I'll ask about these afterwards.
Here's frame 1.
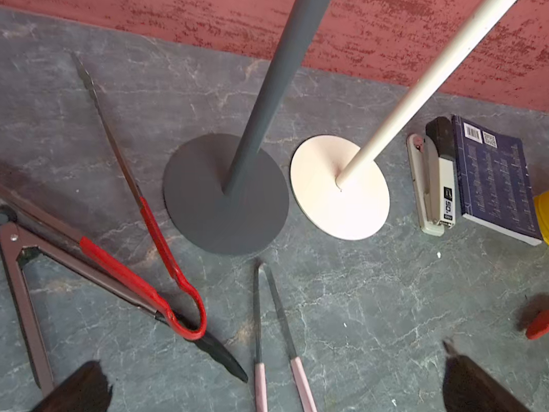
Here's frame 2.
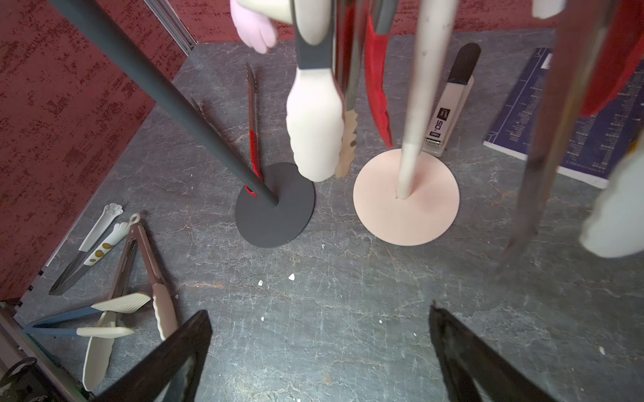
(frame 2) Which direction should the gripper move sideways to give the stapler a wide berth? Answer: left
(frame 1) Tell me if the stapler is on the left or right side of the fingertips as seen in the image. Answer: right
